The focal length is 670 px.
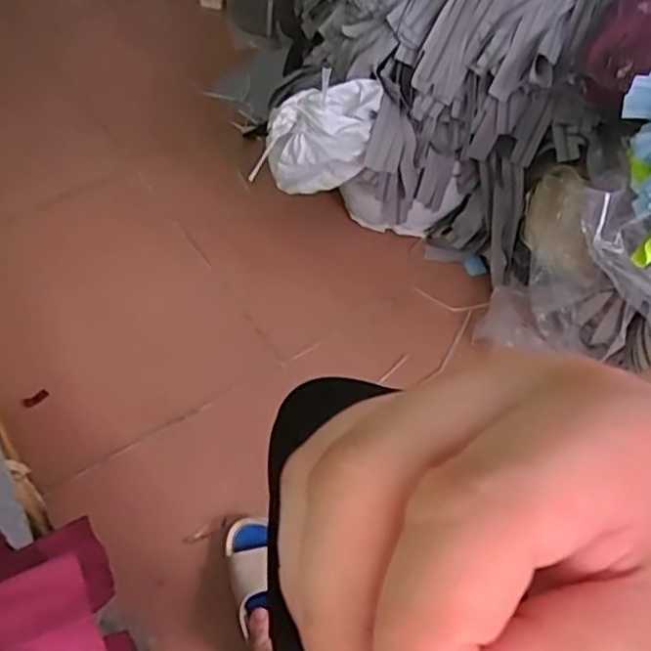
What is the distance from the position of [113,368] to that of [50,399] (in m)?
0.113

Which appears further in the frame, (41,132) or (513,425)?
(41,132)

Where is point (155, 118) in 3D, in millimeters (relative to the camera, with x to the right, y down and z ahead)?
(-360, -439, 1422)

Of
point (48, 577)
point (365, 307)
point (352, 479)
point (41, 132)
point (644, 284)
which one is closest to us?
point (352, 479)

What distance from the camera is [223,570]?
952mm

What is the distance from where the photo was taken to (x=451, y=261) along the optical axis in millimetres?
1300

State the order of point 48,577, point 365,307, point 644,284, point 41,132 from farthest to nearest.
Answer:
point 41,132 > point 365,307 > point 644,284 > point 48,577

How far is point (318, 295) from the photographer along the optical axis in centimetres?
120.5

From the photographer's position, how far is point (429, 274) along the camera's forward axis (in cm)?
126.2

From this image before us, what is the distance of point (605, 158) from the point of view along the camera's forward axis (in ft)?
3.625

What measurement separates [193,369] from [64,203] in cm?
45.3

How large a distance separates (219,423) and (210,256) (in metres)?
0.338

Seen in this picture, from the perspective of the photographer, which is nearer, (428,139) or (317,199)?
(428,139)

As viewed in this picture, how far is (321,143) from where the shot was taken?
3.687ft

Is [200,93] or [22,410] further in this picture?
[200,93]

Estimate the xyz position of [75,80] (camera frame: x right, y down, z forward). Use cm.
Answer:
(-53.9, -52.9, 144.5)

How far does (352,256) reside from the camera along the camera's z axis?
1.255 meters

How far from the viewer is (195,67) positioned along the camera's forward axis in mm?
1513

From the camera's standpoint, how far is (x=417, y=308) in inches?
47.77

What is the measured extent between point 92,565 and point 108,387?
0.862 m

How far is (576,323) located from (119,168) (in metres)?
0.926

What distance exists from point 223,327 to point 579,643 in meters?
1.081

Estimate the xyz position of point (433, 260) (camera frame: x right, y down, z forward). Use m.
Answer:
(0.211, -0.127, 1.308)
